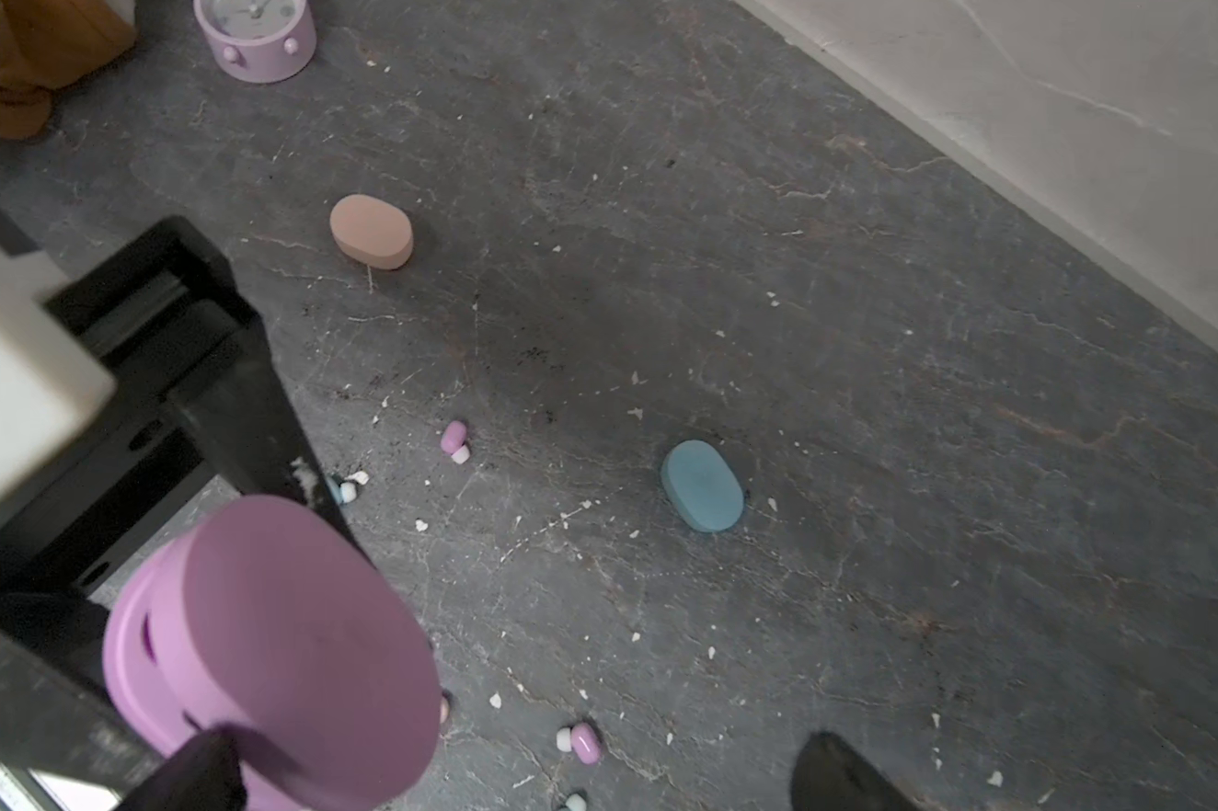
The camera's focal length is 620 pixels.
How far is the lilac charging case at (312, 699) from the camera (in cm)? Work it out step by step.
True span: about 6.5 cm
Opposite edges: (149, 557), (412, 786)
Apparent span = sqrt((412 - 149)^2 + (786 - 557)^2) = 349 px
Depth = focal length * true span / apparent span = 620 * 6.5 / 349 = 11.5 cm
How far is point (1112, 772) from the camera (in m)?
0.405
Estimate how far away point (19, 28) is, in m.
0.406
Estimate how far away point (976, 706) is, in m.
0.409
